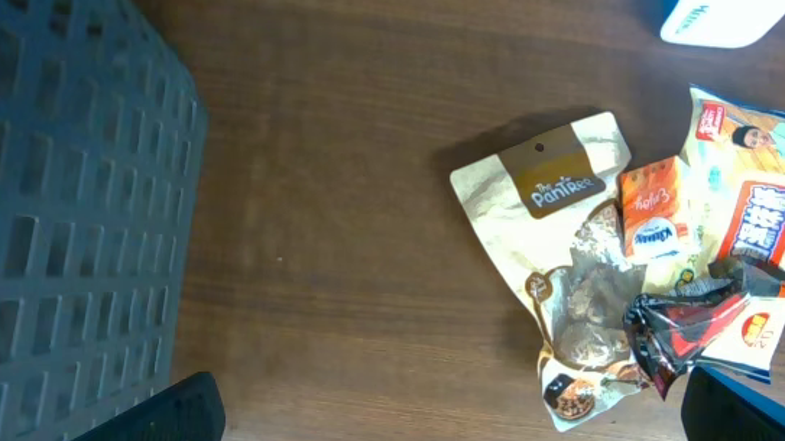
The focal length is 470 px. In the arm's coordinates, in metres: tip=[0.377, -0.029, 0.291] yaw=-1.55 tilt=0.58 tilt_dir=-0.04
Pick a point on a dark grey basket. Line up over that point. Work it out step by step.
Dark grey basket: at (100, 119)
Spot straight below the gripper: (440, 314)
Gap right in the image ≈ -0.189 m
Gap up in the image ≈ 0.112 m
Image right, in the arm's axes = (cos(yaw), sin(yaw)) = (cos(-1.55), sin(-1.55)) = (0.021, -1.000)
Image up, in the arm's axes = (-sin(yaw), cos(yaw)) = (1.000, 0.021)
Move = gap right × image right + gap up × image up = -0.189 × (0.021, -1.000) + 0.112 × (1.000, 0.021) = (0.108, 0.191) m
New position = tip + move = (0.377, -0.029) + (0.108, 0.191) = (0.485, 0.162) m
Length of the move = √(0.108² + 0.191²) = 0.219 m
Already lined up (within 0.02 m)? 0.219 ≥ 0.02, so no
